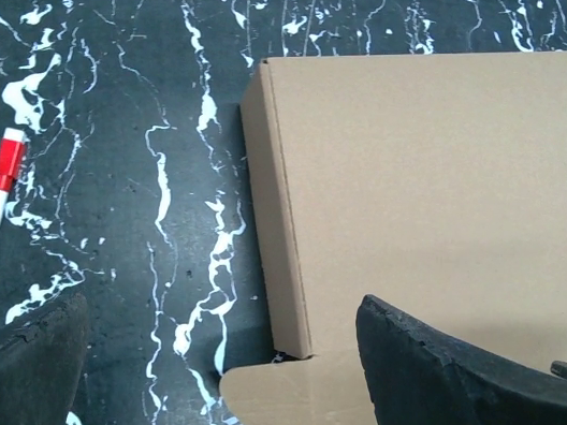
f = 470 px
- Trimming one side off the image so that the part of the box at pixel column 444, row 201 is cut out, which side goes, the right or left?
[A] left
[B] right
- B
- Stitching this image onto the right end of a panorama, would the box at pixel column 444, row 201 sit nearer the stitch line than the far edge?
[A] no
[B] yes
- A
